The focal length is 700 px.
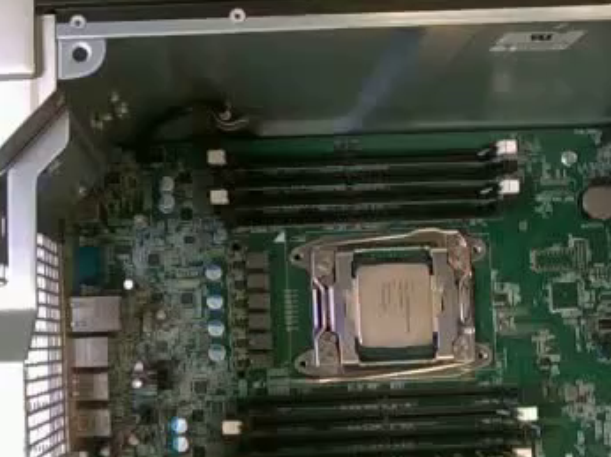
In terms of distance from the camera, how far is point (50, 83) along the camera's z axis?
0.714 feet

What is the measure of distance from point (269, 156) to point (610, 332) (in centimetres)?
19.8

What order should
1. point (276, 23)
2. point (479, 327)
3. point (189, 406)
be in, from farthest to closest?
1. point (479, 327)
2. point (189, 406)
3. point (276, 23)

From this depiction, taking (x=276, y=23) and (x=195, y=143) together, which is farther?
(x=195, y=143)

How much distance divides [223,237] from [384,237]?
3.28 inches

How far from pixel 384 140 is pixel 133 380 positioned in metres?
0.181

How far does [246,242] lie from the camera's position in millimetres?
365

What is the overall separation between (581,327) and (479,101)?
5.19 inches

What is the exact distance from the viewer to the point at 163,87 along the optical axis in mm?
282

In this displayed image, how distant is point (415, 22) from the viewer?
0.762 ft

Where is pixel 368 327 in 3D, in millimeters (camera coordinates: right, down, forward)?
(31, 51, 358)

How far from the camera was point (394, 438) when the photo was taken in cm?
35.4

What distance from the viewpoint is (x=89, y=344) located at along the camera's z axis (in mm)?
320

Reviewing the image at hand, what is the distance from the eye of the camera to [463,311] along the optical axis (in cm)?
36.7

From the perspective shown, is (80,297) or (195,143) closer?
(80,297)

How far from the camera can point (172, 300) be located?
35.5 cm

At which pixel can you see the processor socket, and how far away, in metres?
(394, 304), 0.361 metres

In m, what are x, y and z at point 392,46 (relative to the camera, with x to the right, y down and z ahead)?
(0.029, -0.062, 0.254)
